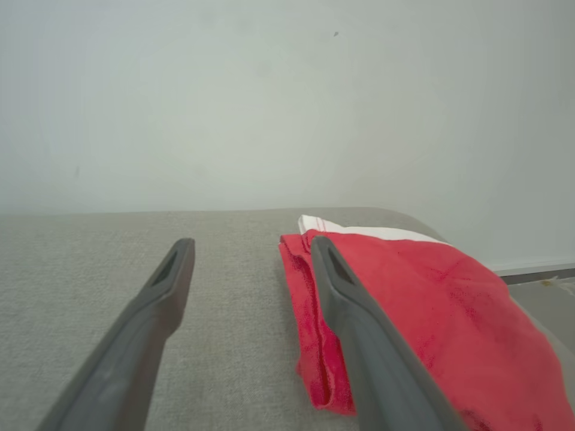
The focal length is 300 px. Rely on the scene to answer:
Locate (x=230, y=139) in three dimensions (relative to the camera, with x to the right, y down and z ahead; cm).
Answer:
(-9.0, -12.1, 47.2)

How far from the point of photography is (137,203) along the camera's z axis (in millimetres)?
476

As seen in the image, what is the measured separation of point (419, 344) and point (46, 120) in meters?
0.526

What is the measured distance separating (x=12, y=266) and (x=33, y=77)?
0.972 ft

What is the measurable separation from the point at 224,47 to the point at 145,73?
11.6 centimetres

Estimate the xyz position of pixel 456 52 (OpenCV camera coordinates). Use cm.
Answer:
(27.1, -26.2, 49.7)

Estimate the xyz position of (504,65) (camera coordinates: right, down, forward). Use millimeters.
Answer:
(369, -254, 524)

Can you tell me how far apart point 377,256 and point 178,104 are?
0.358m

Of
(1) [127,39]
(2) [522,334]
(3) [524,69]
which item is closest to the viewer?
(2) [522,334]

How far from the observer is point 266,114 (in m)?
0.469

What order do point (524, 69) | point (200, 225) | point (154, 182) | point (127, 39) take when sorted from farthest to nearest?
point (524, 69) → point (154, 182) → point (127, 39) → point (200, 225)

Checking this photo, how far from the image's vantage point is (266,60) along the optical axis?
0.437 metres

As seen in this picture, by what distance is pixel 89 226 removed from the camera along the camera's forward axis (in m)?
0.297

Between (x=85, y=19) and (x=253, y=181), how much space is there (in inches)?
12.40

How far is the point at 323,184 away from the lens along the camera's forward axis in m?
0.544

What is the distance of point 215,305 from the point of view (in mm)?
218

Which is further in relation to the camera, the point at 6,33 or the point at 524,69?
the point at 524,69

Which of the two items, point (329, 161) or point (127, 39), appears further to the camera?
point (329, 161)

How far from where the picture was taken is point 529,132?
1.961 feet

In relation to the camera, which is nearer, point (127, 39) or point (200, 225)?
point (200, 225)

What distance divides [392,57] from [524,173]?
1.335 ft

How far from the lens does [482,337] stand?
19.7 cm

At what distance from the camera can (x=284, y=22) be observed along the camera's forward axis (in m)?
0.424
